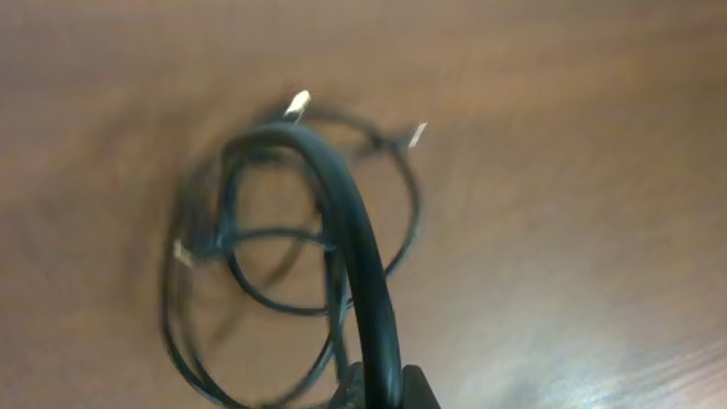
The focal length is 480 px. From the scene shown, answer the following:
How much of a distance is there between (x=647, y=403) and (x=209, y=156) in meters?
0.403

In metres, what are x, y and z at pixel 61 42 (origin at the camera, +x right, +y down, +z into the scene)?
(-0.198, -0.107, 0.331)

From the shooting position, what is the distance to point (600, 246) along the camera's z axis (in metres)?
0.394

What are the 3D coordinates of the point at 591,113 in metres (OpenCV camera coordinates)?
(0.199, -0.080, 0.409)

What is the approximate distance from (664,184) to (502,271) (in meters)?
0.181

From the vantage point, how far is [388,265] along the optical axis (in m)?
0.356

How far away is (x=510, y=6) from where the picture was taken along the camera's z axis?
40.5 cm

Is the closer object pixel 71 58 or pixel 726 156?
pixel 71 58

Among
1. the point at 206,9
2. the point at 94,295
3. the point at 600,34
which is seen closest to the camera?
the point at 94,295

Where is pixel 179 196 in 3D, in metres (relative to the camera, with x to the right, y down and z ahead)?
(-0.123, -0.005, 0.333)

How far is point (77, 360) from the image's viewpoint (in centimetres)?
30.8

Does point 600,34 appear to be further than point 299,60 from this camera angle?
Yes

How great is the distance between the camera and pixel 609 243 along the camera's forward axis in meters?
0.396

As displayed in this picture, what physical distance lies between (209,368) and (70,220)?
0.130m

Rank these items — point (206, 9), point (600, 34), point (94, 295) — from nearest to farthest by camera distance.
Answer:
point (94, 295) → point (206, 9) → point (600, 34)

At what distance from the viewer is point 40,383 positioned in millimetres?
303

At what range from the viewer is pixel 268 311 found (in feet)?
1.098

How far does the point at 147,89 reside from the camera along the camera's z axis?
338mm

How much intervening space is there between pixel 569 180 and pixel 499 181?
6.5 cm

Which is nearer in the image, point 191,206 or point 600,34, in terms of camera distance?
point 191,206

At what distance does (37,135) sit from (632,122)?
1.511 feet

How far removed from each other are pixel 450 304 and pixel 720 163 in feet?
0.993

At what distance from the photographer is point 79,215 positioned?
0.319 meters
